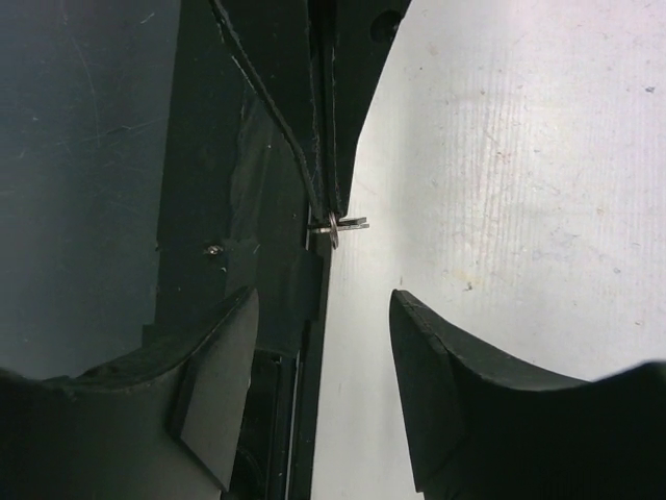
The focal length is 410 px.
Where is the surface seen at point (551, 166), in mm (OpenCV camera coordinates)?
(162, -61, 299)

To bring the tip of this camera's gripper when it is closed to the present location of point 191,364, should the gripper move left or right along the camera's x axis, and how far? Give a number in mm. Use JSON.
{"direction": "left", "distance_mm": 25}

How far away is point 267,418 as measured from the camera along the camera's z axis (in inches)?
12.45

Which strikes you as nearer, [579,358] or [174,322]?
[579,358]

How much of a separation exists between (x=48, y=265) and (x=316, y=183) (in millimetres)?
360

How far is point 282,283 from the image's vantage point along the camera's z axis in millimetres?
336

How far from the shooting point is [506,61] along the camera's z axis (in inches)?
12.20

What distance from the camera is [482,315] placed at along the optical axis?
30.2 centimetres

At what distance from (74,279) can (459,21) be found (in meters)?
0.401

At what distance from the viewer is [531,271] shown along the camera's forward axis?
29.7 cm

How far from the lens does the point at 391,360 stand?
31.3 centimetres

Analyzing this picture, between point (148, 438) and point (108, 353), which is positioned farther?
point (108, 353)

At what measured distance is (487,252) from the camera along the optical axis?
0.997 feet

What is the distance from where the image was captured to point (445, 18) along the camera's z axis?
0.321 meters

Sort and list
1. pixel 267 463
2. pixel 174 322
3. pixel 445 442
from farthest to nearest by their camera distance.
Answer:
pixel 174 322
pixel 267 463
pixel 445 442

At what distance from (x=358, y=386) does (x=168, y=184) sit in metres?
0.237

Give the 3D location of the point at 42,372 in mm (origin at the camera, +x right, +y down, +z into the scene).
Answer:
(-269, 115, 377)

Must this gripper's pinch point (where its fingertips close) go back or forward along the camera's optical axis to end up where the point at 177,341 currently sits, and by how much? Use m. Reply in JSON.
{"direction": "back", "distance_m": 0.053}

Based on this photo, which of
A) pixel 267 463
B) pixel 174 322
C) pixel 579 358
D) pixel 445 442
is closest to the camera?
pixel 445 442

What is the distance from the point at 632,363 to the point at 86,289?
1.457ft

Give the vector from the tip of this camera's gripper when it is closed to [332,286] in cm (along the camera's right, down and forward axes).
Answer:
(0.4, 1.2, 17.7)

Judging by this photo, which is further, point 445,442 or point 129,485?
point 445,442

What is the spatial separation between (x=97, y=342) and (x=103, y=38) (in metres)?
0.285

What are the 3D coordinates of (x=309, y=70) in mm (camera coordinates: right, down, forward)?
(-5, -45, 103)

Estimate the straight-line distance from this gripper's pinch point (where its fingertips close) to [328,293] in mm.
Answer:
180

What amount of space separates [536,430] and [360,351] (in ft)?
0.899

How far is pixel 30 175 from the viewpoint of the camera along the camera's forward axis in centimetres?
39.4
